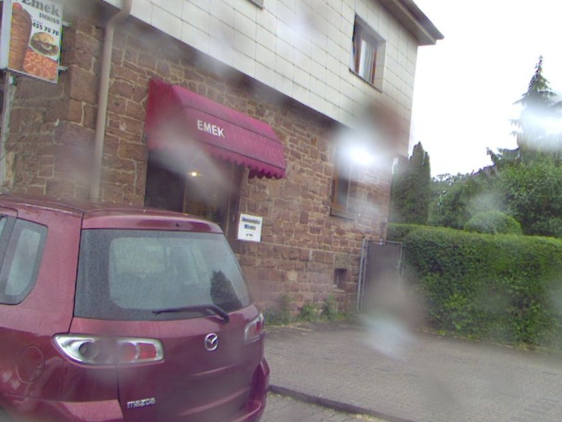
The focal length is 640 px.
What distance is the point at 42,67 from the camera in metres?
7.59

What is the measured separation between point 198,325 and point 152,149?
5.69 meters

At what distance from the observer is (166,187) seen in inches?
371

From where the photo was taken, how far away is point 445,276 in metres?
12.8

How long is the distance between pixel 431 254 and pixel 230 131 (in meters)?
5.76

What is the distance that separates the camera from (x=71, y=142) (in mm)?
7784

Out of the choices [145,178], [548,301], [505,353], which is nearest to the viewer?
[145,178]

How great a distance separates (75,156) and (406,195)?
33521 mm

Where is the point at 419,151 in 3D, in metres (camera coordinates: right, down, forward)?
(8.66, -3.53, 39.66)

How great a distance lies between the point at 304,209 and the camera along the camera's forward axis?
12181mm

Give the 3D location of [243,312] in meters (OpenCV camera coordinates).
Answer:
(-0.21, 0.56, 3.67)

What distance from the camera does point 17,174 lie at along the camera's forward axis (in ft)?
26.8

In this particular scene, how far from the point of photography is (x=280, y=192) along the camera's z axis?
11539 mm

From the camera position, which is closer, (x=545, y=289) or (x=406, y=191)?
(x=545, y=289)

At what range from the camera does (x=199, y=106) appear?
8.71 metres

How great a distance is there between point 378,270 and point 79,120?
7722 mm

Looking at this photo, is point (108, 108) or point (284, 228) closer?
point (108, 108)

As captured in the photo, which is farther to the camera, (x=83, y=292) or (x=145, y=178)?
(x=145, y=178)

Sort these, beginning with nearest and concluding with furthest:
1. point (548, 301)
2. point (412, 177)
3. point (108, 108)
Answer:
point (108, 108)
point (548, 301)
point (412, 177)

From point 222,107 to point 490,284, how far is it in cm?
635

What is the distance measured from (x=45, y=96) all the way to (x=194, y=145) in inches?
70.8

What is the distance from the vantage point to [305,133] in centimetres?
1210

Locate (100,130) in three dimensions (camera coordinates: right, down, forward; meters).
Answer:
(-2.14, -0.91, 7.99)
